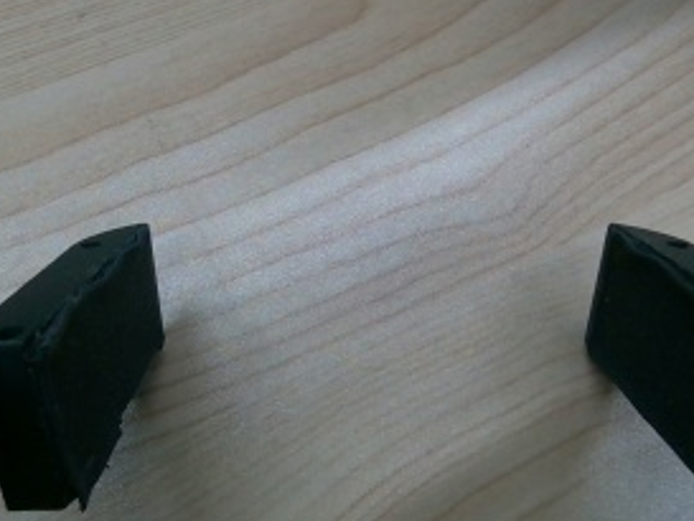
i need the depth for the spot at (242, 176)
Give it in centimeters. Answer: 11.6 cm
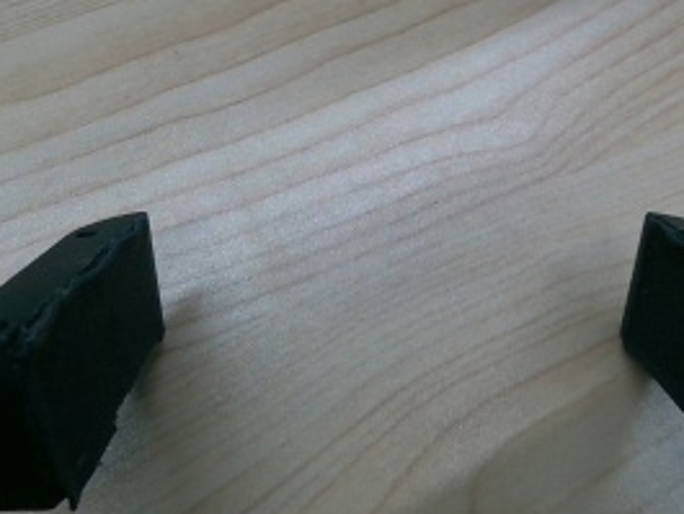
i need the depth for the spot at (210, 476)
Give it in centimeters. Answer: 9.1 cm
